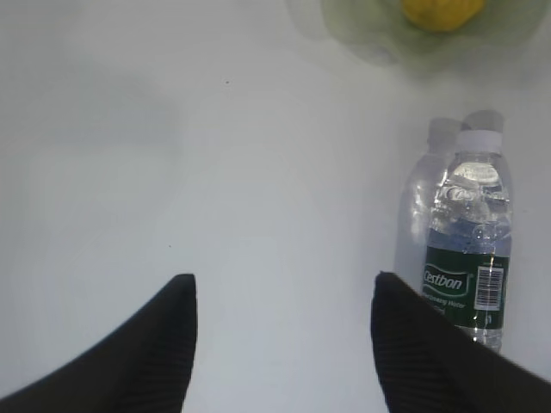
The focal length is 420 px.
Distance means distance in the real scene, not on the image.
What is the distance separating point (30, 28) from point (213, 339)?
0.350 metres

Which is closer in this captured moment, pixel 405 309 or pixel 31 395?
pixel 31 395

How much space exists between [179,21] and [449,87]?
253mm

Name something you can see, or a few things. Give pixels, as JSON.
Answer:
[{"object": "water bottle", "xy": [469, 249]}]

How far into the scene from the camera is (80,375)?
0.236ft

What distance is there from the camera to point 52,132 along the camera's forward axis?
415mm

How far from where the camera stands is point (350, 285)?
37.7 centimetres

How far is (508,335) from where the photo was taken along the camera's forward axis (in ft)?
1.184

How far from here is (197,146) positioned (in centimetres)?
39.7

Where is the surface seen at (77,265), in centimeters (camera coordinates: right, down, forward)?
(-19.0, 7.0, 40.9)

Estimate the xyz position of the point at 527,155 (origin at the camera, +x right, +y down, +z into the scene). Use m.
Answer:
(0.213, -0.032, 0.362)

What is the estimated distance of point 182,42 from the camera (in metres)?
0.401

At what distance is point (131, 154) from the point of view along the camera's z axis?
40.5 centimetres

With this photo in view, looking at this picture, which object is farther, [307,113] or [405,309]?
[307,113]

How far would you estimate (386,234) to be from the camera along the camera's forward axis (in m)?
0.374

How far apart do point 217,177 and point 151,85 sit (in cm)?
10.9

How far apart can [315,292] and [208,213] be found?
12.1 centimetres

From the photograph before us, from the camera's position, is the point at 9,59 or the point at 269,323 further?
the point at 9,59
